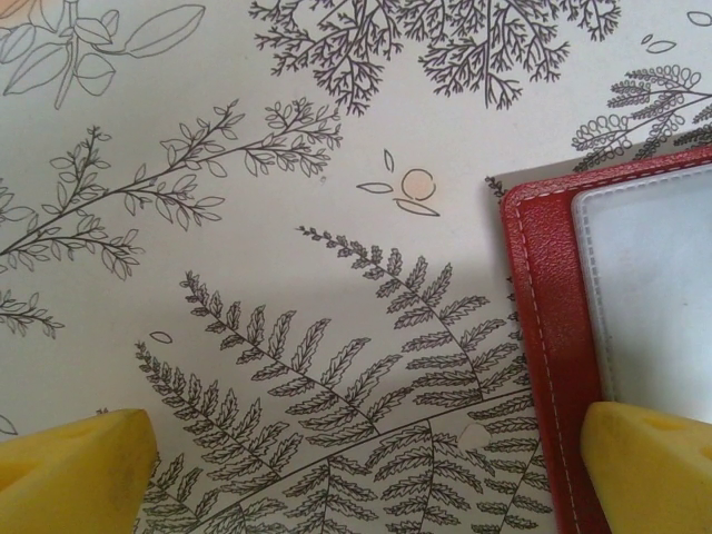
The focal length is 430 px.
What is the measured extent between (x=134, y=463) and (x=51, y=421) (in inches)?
1.17

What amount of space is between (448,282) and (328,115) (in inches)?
1.82

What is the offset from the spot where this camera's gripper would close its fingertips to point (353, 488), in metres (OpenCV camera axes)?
(-0.003, 0.016, 0.004)

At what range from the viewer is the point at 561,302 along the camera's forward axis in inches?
3.68

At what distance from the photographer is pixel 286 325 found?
0.098m

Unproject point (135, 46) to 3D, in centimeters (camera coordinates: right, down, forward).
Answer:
(-5.2, -5.1, 9.9)

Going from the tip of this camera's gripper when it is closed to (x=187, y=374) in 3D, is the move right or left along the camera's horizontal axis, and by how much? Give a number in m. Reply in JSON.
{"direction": "left", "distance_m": 0.041}

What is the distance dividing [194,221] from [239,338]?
0.094 feet

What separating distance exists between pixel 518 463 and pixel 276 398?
0.186ft

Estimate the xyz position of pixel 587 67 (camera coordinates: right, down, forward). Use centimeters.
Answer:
(5.1, -4.5, 9.6)

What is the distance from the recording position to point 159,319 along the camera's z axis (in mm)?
99

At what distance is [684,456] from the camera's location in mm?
67

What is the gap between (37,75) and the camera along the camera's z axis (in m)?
0.100

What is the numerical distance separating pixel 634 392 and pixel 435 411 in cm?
4.3

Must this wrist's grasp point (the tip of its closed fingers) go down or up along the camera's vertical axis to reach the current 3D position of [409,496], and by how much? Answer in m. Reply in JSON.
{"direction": "down", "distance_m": 0.018}

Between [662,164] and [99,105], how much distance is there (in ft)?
0.413

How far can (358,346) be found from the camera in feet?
0.321

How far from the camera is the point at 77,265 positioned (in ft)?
0.327

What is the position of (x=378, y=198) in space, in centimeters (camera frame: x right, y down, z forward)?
(0.4, -1.6, 9.7)

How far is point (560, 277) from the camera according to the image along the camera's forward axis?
93mm

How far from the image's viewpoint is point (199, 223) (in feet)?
0.324

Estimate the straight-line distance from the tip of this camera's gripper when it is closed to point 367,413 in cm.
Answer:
0.4
